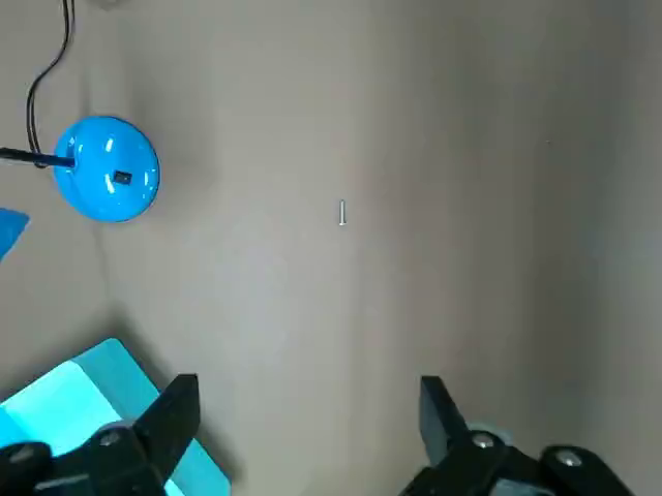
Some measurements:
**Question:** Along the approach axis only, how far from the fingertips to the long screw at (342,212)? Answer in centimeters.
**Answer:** ~41 centimeters

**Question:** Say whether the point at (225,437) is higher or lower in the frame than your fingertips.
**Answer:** Lower

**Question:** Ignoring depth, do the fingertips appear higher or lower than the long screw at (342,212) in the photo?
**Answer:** Lower

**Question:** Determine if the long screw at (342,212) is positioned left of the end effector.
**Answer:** No

